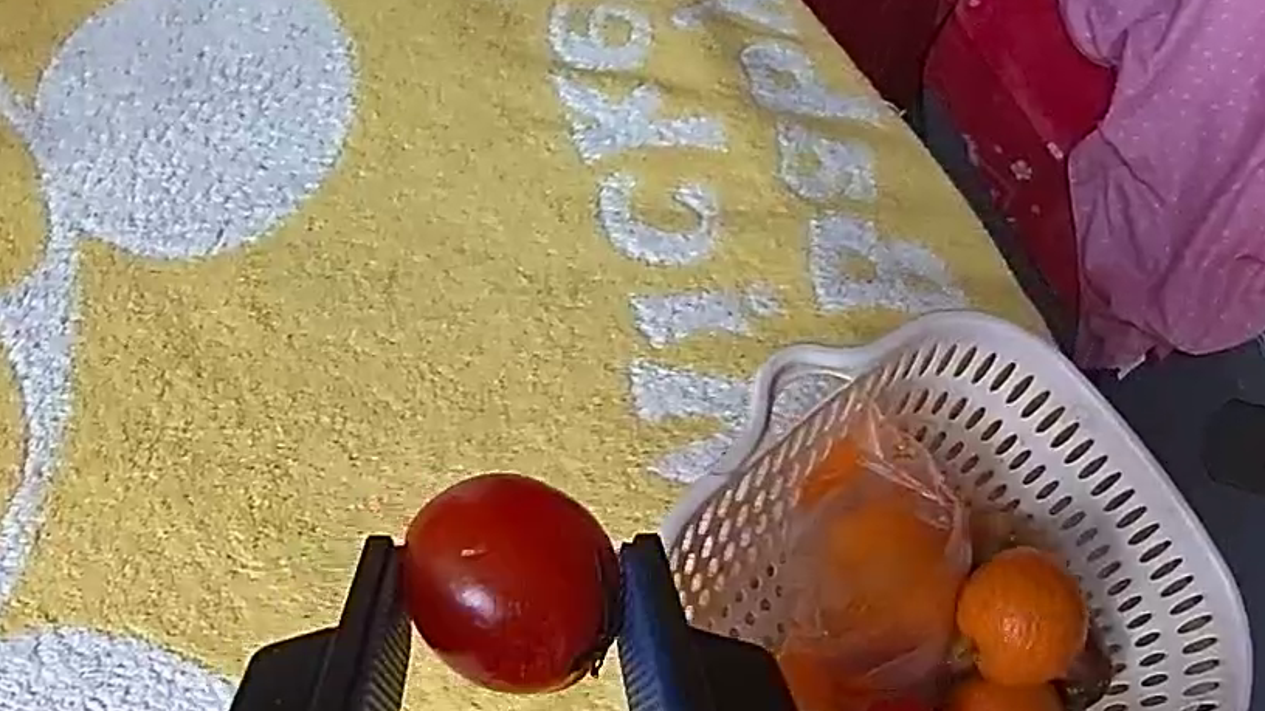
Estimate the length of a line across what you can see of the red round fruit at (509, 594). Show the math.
Actual span ~ 2.8 cm
Opposite edges: (509, 474), (509, 693)
Span in the image = 693 - 474 = 219 px
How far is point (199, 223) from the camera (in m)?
0.330
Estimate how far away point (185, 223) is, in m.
0.329
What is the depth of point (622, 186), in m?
0.357
